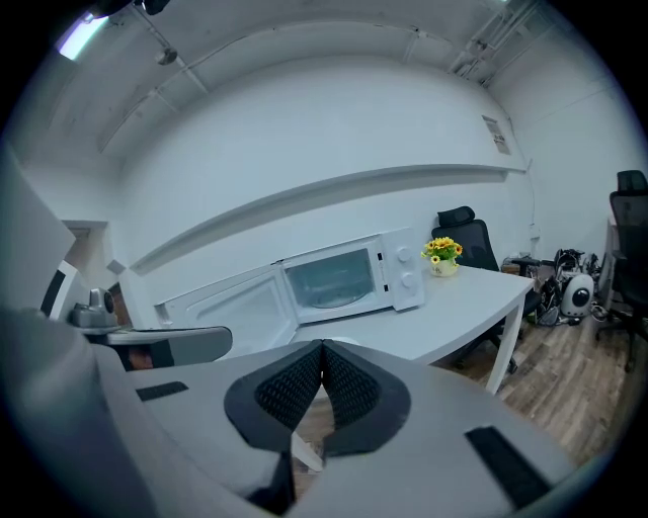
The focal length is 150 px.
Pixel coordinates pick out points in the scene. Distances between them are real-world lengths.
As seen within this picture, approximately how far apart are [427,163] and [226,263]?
1978mm

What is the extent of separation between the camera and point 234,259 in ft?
4.079

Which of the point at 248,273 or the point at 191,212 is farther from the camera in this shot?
the point at 191,212

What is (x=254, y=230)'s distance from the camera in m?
1.221

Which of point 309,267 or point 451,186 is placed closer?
point 309,267

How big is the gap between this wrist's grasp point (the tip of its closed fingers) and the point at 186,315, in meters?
0.229

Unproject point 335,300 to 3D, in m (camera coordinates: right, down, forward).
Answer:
(0.043, 0.147, 0.579)

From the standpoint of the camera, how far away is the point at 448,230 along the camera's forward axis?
1086mm

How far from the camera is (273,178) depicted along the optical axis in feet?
3.397

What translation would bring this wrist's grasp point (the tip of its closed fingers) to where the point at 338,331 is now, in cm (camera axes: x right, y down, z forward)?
(5.0, 15.8, 33.9)

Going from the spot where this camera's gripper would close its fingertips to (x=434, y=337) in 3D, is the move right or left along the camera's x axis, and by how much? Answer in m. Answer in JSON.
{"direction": "right", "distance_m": 0.266}

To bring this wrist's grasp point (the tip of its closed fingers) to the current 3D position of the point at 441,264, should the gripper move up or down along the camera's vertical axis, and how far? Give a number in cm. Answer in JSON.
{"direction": "up", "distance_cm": 4.6}

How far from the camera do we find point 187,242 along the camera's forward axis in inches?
48.07

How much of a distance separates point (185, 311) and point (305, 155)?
1.224m

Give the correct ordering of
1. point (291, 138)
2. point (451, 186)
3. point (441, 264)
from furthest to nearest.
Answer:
point (451, 186) → point (291, 138) → point (441, 264)

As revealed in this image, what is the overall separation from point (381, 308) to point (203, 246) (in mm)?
1570

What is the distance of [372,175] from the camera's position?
1118mm

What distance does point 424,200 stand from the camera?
3.901 feet

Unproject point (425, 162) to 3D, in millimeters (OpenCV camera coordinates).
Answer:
(859, -855, 1019)

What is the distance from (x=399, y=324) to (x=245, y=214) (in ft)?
4.408

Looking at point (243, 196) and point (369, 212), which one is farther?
point (369, 212)

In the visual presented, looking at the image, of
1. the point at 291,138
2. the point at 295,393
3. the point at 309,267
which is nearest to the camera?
the point at 295,393

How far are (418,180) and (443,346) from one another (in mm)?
1435

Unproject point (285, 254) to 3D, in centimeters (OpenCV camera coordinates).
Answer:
(-32.8, -7.0, 124.2)

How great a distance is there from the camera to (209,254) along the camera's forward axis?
1.236 metres

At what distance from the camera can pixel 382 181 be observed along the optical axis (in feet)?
3.865

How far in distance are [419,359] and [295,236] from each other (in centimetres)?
114.6
